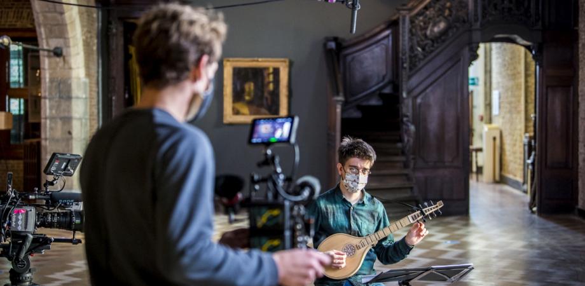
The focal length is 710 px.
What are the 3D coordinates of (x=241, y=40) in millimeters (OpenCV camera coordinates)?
(-792, -1579, 11000)

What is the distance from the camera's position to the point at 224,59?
10.9 meters

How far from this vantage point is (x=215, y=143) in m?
11.1

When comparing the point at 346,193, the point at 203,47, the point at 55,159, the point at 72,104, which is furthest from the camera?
the point at 72,104

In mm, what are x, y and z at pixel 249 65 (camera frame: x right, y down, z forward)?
(-660, -1199, 10938)

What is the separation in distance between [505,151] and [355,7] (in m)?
10.4

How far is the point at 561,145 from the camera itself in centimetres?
1048

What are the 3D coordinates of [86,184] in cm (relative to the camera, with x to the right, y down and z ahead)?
(-50, 10, 172)

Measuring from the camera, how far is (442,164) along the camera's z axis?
34.5ft

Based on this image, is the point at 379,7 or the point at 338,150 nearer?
the point at 338,150

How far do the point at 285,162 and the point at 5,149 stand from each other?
5.12 metres

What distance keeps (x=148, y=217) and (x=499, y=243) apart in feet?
23.5

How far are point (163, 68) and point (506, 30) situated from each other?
375 inches

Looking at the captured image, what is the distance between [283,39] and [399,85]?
6.30 ft

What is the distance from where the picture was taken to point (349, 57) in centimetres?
1146

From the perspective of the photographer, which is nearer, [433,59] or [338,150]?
[338,150]

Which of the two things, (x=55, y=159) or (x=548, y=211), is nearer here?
(x=55, y=159)

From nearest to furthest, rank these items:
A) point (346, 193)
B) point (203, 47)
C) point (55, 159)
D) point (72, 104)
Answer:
point (203, 47) < point (346, 193) < point (55, 159) < point (72, 104)

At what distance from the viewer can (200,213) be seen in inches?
58.1

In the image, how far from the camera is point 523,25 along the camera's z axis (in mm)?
10383

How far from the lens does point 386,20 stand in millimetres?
11195

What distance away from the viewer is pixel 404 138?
10.3 meters

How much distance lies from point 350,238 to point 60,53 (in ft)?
24.1
